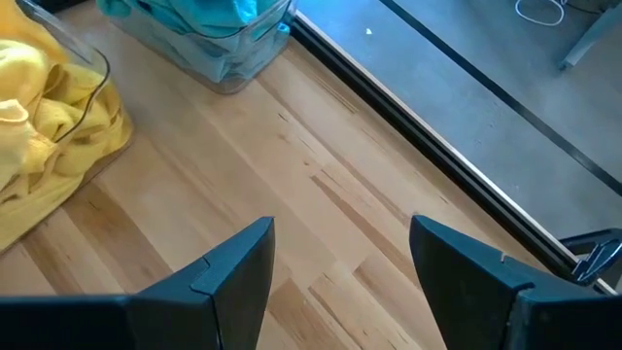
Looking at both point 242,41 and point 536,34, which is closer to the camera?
point 242,41

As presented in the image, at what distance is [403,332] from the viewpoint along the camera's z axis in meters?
0.331

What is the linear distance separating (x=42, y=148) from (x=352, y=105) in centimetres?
33.8

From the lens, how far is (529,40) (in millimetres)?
1916

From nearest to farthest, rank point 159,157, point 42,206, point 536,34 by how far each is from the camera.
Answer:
point 42,206
point 159,157
point 536,34

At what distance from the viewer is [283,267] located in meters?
0.338

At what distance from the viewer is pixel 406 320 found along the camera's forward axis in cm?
33.6

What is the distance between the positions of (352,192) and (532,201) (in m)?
1.430

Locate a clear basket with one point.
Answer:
(228,58)

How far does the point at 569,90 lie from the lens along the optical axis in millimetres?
1787

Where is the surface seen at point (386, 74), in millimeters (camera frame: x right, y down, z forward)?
(358, -521, 1627)

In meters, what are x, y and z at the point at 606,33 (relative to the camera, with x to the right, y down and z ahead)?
(1.907, -0.932, 2.059)

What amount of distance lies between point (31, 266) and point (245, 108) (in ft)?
0.906

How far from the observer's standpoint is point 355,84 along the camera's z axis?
0.441 m

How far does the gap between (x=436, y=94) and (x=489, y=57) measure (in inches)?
19.15

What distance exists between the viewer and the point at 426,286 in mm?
94

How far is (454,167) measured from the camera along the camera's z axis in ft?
1.320

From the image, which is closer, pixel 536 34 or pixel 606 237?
pixel 606 237
